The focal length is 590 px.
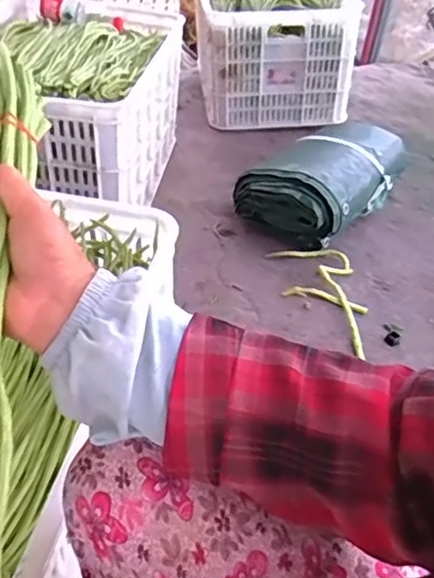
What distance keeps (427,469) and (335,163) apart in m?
1.068

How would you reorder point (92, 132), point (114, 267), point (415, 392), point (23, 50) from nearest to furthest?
point (415, 392) < point (114, 267) < point (92, 132) < point (23, 50)

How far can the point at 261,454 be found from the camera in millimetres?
327

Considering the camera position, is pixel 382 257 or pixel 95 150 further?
pixel 382 257

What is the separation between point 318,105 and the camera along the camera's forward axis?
1.661 metres

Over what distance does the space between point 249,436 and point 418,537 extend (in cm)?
10.0

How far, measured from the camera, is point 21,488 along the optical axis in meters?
0.566

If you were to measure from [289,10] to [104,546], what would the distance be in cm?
142.5

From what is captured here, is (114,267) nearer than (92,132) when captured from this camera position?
Yes

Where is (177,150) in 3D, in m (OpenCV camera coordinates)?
(-0.107, -0.373, 1.587)

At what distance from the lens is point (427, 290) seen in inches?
47.59

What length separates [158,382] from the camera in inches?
13.20

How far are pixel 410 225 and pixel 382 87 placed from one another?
0.779 m

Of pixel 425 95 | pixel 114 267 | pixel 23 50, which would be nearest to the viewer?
pixel 114 267

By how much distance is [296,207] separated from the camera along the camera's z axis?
1.201 metres

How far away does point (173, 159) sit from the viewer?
1.538 m

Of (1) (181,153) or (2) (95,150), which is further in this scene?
(1) (181,153)

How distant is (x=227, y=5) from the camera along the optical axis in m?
1.566

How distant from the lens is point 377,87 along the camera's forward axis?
1.969 m

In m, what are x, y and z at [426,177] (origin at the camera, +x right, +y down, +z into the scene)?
(0.555, -0.293, 1.543)

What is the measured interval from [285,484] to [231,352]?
80mm

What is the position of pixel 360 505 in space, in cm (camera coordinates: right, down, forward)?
(7.9, 11.9, 32.0)

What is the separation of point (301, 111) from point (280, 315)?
0.802 metres
